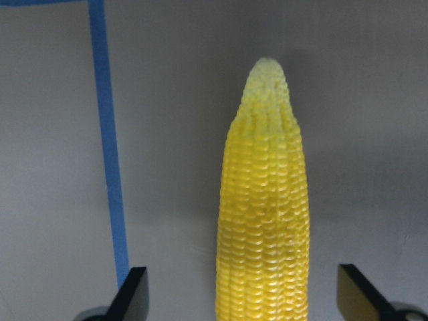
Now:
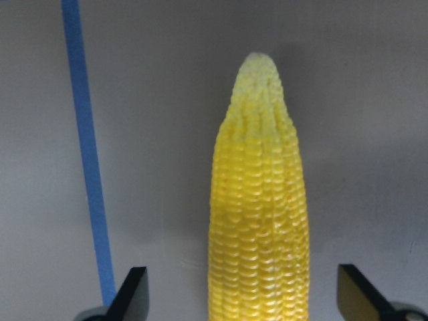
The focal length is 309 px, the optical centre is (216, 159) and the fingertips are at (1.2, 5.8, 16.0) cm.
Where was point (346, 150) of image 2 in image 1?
[346, 147]
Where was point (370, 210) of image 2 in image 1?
[367, 204]
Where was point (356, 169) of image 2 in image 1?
[354, 165]
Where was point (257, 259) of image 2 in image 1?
[261, 244]
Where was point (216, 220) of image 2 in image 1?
[225, 208]
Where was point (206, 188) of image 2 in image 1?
[216, 179]
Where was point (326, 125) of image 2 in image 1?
[328, 124]
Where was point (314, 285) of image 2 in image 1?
[313, 272]
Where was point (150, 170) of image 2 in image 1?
[164, 163]
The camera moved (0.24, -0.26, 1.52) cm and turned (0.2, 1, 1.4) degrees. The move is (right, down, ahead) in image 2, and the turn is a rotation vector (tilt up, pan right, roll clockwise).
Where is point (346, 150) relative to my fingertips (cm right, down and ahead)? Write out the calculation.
Match in image 1: (346, 147)
Lens distortion: small
Without the rotation = (346, 147) rotated by (-0.2, -1, -1.4) degrees = (339, 145)
Shift in x = 339 - 346 = -7 px, too small to triangulate
Estimated depth ≈ 16.0 cm
Right of the camera = (x - centre x) * depth / focal length = (346 - 216) * 16.0 / 309 = 6.7 cm
Down from the camera = (y - centre y) * depth / focal length = (150 - 159) * 16.0 / 309 = -0.5 cm
From the fingertips = (right, down, depth) - fingertips = (6.7, -0.5, 16.0) - (1.2, 5.8, 16.0) = (5.5, -6.3, 0.0) cm
Is that point where the fingertips would close? no
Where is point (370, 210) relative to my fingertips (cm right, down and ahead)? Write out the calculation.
Match in image 1: (367, 204)
Lens distortion: small
Without the rotation = (367, 204) rotated by (-0.2, -1, -1.4) degrees = (362, 201)
Shift in y = 201 - 210 = -9 px, too small to triangulate
Estimated depth ≈ 16.5 cm
Right of the camera = (x - centre x) * depth / focal length = (370 - 216) * 16.5 / 309 = 8.2 cm
Down from the camera = (y - centre y) * depth / focal length = (210 - 159) * 16.5 / 309 = 2.7 cm
From the fingertips = (right, down, depth) - fingertips = (8.2, 2.7, 16.5) - (1.2, 5.8, 16.0) = (7.0, -3.1, 0.5) cm
Is that point where the fingertips would close? no
